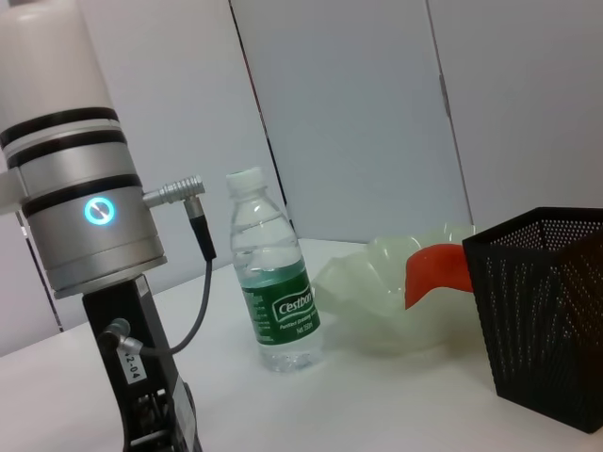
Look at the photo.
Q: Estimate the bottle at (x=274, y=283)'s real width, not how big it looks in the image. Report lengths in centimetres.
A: 5.8 centimetres
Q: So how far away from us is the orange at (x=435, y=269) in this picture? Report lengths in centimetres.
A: 47.3 centimetres
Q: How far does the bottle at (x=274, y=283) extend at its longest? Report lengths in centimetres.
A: 17.6 centimetres
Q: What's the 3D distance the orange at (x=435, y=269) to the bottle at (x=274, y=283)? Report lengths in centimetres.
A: 13.4 centimetres
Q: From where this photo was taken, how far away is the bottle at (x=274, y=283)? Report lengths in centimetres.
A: 47.6 centimetres
